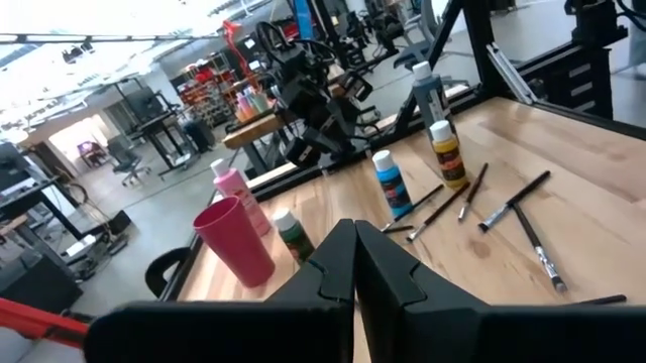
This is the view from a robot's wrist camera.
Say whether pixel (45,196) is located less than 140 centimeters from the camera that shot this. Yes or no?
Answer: No.
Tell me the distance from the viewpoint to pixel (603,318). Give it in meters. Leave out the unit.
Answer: 0.034
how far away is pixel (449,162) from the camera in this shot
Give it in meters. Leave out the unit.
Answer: 0.488
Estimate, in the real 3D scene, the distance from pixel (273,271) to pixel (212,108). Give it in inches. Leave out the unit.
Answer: 232.2
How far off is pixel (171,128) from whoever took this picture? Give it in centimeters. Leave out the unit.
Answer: 567.7
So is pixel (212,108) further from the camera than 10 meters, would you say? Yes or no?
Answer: No.
